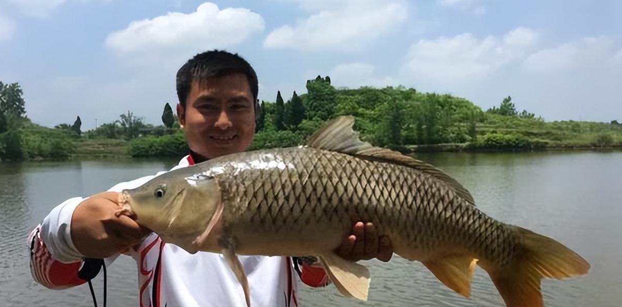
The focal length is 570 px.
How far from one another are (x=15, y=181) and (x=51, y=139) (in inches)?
1567

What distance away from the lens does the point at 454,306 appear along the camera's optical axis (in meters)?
9.45

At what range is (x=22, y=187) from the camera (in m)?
28.2

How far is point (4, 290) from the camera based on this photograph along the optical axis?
1119 cm

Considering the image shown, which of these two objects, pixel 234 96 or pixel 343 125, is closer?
pixel 343 125

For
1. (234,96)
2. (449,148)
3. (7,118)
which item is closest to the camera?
(234,96)

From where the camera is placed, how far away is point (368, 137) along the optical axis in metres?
62.0

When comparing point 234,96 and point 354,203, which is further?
point 234,96

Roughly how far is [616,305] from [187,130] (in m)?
9.68

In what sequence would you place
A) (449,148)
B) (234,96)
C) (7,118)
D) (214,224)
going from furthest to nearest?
(7,118) → (449,148) → (234,96) → (214,224)

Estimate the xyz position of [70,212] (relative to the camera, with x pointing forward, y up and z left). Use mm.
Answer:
(1629, -169, 689)

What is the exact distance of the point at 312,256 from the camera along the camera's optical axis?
1868 mm

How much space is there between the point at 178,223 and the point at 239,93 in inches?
32.8

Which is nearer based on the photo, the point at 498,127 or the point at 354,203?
the point at 354,203

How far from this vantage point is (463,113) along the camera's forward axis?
72539 millimetres

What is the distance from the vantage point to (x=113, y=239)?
158cm

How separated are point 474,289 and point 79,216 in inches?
377

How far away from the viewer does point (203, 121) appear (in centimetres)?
228

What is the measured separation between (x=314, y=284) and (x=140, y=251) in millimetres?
726

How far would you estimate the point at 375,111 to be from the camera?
79.6 metres

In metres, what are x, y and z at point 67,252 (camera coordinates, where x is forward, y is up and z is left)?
(1.69, -0.29, 0.72)

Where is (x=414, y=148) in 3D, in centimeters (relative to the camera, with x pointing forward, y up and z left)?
(5659, 54, -1033)

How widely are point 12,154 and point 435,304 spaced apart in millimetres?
62927
